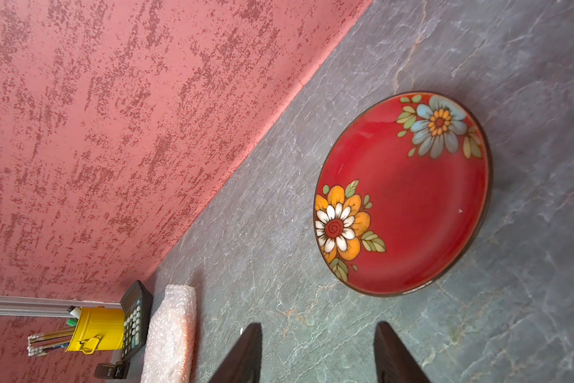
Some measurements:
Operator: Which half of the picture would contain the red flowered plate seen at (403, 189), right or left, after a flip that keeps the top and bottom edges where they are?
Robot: left
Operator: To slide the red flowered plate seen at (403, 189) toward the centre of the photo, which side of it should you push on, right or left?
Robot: right
